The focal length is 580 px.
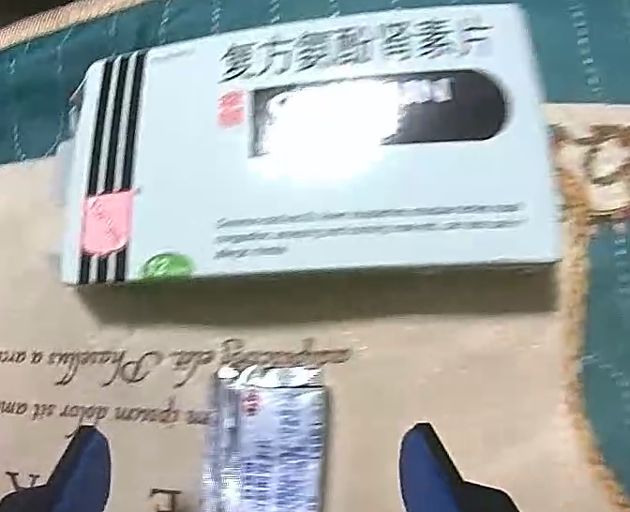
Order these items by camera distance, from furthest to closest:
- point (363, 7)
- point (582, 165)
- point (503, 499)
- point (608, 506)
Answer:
point (363, 7) → point (582, 165) → point (608, 506) → point (503, 499)

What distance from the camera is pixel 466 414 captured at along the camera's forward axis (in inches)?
5.42

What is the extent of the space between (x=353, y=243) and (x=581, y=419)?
74 mm

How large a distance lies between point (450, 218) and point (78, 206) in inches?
3.83

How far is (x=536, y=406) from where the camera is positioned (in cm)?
13.5

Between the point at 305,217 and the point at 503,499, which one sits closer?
the point at 503,499

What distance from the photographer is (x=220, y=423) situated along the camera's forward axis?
14.3cm

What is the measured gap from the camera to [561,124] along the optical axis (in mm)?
150

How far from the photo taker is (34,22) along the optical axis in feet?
0.620

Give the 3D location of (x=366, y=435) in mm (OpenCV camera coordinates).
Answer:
(13, 45, 141)

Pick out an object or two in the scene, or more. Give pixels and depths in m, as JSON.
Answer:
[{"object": "foil sachet", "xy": [268, 482], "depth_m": 0.135}]

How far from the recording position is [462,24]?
140 millimetres

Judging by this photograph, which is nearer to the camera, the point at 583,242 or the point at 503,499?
the point at 503,499

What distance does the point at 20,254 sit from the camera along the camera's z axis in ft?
0.559

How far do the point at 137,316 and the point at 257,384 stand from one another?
0.041m

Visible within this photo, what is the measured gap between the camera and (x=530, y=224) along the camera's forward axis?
0.127 metres

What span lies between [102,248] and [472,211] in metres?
0.093

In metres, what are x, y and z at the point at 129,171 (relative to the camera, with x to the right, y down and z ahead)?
(-0.049, -0.023, 0.147)
